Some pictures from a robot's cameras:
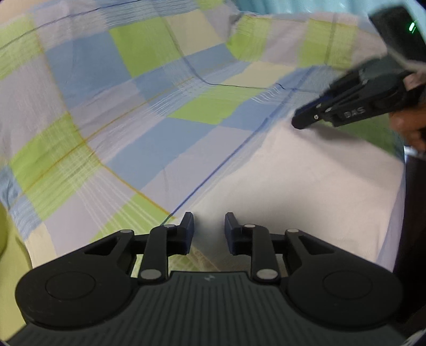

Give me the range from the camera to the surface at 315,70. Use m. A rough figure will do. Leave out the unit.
0.43
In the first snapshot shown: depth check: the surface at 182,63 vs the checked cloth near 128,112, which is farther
surface at 182,63
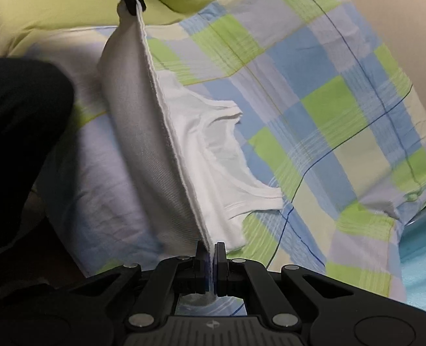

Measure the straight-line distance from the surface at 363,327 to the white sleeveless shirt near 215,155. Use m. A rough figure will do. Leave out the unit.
0.43
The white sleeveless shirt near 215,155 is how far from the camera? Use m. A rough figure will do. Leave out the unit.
0.46
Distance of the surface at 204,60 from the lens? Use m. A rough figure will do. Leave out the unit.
0.66
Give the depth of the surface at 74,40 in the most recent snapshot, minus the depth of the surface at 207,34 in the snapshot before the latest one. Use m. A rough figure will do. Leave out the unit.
-0.17
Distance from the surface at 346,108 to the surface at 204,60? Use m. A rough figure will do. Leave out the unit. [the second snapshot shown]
0.45
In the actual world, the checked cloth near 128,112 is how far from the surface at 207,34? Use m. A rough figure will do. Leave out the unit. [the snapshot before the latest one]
0.39
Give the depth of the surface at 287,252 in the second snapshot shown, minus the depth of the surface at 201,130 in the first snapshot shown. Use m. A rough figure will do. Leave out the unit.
0.11
